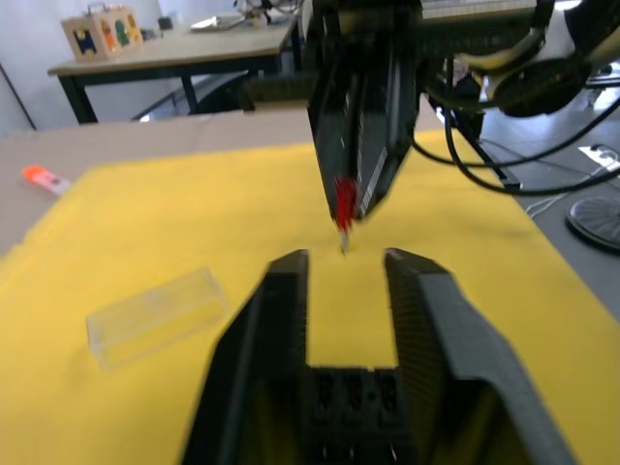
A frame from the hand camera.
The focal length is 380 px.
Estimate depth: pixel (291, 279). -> 7.8 cm
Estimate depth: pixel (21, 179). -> 51.7 cm
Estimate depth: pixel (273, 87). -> 16.0 cm
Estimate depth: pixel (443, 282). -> 7.4 cm
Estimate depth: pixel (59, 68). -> 116.9 cm
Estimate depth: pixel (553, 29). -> 29.5 cm
